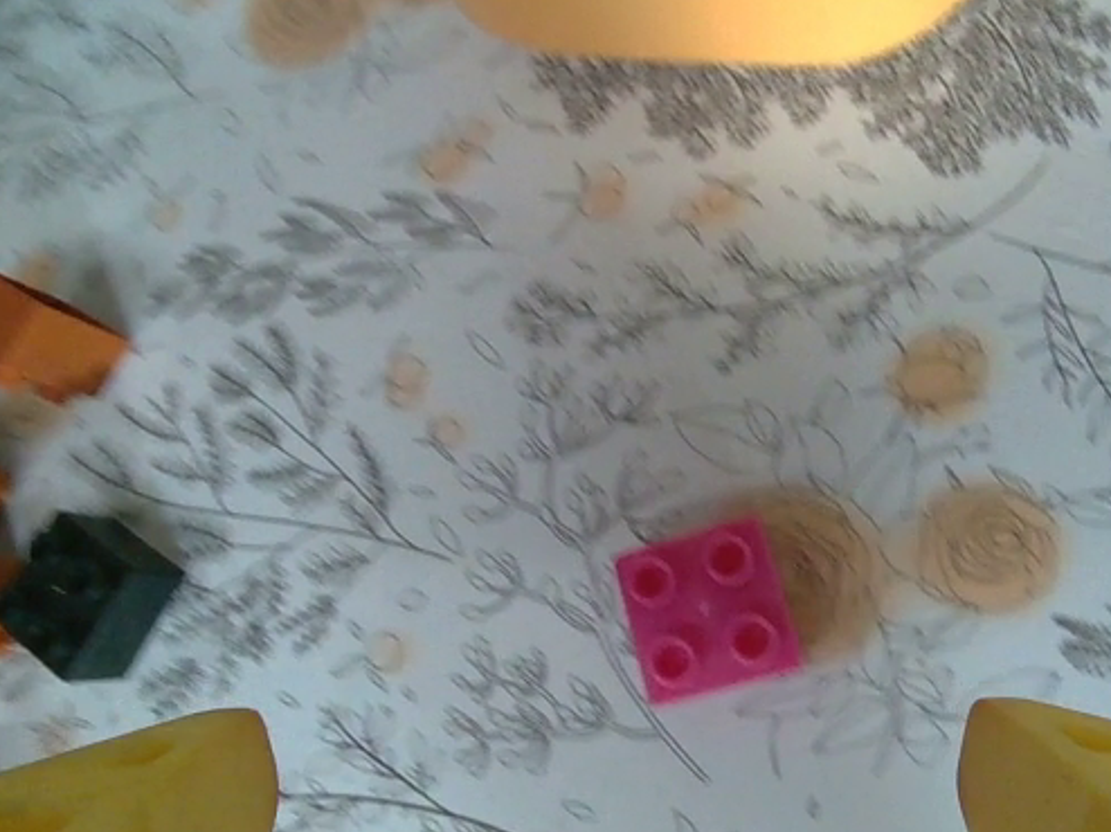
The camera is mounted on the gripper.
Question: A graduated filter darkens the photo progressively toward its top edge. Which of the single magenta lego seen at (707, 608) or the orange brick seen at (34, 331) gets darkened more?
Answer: The orange brick.

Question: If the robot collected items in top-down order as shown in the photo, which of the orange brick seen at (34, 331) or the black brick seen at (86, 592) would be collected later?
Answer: The black brick.

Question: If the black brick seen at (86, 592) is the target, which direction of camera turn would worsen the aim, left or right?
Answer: Right.

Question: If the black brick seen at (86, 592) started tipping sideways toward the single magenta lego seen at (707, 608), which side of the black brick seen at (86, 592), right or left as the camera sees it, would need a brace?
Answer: Right.

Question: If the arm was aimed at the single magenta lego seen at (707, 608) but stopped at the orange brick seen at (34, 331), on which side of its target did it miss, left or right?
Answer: Left.

